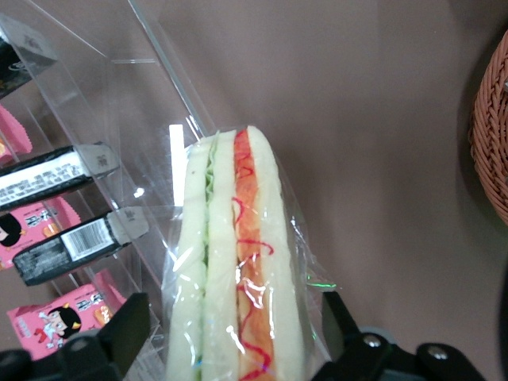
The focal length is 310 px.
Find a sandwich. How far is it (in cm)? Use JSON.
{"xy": [235, 325], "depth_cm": 11.3}
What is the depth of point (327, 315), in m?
0.127
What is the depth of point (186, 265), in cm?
13.2
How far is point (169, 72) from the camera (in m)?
0.328
